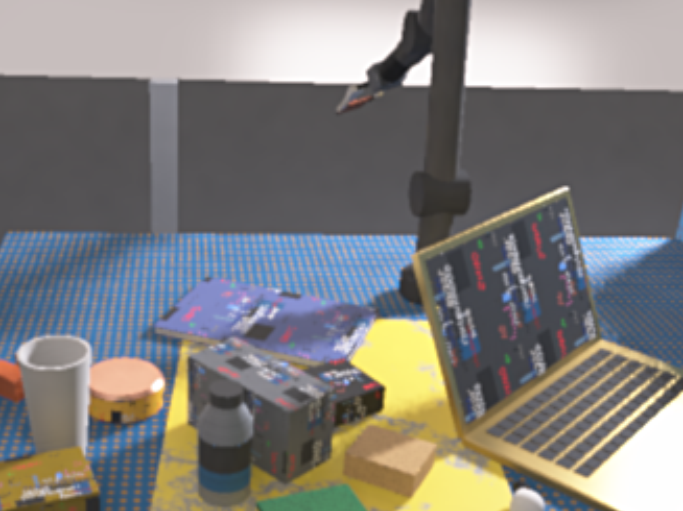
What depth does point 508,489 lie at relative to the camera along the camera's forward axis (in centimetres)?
89.1

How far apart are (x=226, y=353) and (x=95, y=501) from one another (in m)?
0.205

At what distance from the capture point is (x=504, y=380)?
1009 millimetres

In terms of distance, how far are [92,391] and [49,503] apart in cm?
17.8

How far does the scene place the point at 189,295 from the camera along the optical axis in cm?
120.9

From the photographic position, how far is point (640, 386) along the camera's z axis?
1.070 meters

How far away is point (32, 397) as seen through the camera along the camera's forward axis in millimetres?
826

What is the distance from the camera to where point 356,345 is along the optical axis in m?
1.115

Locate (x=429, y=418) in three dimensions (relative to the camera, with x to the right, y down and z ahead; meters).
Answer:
(0.092, 0.174, 0.997)

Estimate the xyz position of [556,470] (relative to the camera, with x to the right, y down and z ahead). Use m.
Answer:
(0.204, 0.207, 0.905)

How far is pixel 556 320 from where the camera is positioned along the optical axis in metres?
1.101

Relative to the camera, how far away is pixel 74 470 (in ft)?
2.660

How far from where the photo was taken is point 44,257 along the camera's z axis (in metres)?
1.316

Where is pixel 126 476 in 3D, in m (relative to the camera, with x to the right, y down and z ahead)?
(-0.201, 0.208, 0.858)
